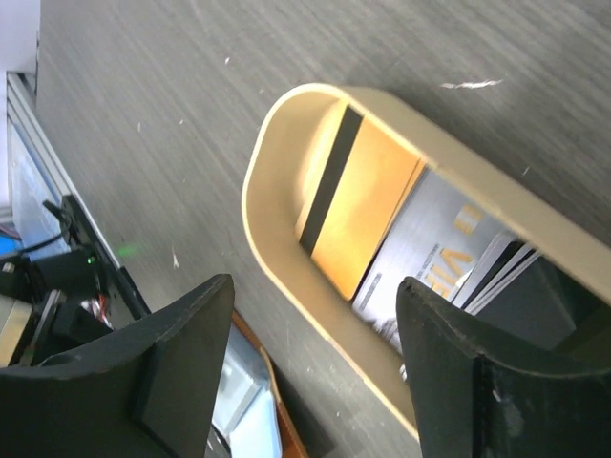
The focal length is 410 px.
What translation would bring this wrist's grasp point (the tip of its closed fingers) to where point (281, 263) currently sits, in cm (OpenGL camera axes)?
(-1.5, 0.2, -6.8)

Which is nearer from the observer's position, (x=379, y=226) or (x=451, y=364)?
(x=451, y=364)

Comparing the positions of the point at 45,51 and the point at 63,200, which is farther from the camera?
the point at 63,200

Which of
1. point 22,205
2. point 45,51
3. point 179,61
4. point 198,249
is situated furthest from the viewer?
point 22,205

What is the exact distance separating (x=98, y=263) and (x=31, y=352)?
24.4 centimetres

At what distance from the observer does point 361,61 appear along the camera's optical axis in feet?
0.652

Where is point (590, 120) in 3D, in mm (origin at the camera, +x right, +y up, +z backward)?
(100, 38, -141)

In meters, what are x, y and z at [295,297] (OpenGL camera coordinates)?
(-0.005, -0.034, -0.205)

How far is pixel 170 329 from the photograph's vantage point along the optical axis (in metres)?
0.093

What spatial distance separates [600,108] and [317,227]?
0.429 ft

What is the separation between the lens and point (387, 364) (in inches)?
7.49

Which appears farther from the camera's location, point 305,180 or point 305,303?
point 305,180

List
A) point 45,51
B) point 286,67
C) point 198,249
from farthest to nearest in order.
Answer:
point 45,51, point 198,249, point 286,67

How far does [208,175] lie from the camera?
30.8 cm

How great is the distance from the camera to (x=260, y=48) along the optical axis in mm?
243

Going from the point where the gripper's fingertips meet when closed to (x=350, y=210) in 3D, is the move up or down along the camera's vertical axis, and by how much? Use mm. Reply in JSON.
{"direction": "up", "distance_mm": 29}

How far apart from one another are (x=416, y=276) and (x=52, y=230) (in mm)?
580

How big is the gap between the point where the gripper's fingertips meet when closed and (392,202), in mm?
56

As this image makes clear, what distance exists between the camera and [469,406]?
7.6cm

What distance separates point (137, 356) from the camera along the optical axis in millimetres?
76

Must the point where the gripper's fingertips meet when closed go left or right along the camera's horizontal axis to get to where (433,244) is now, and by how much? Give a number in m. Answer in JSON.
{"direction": "right", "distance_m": 0.051}

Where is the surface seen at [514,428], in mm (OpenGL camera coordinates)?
(31, -30, -59)

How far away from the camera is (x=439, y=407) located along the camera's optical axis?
0.312 ft

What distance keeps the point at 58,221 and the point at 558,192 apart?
58.4cm

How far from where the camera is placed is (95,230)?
49.4 centimetres

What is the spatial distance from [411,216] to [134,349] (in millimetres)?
126

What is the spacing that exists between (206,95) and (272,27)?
0.078 m
